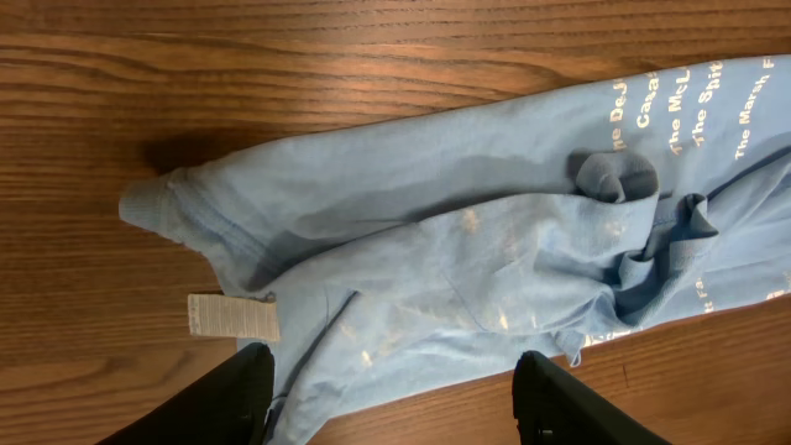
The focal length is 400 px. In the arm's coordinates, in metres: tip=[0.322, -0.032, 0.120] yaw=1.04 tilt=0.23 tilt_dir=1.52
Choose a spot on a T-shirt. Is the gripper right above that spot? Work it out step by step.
T-shirt: pixel (545, 221)
Where the gripper would land: (345, 205)
Error right in the picture ≈ 0.109 m
Error up in the picture ≈ -0.010 m
Picture right, in the arm's axes = (cos(yaw), sin(yaw)) = (cos(1.04), sin(1.04)) = (0.506, 0.862)
Picture up, in the arm's axes = (-sin(yaw), cos(yaw)) = (-0.862, 0.506)
Move = error right * picture right + error up * picture up = 0.109 * (0.506, 0.862) + (-0.010) * (-0.862, 0.506) = (0.064, 0.089) m
New position = tip + move = (0.322, -0.032) + (0.064, 0.089) = (0.386, 0.057) m
Length of the move = sqrt(0.064^2 + 0.089^2) = 0.110 m
Lined up (within 0.02 m)? 0.110 >= 0.02, so no
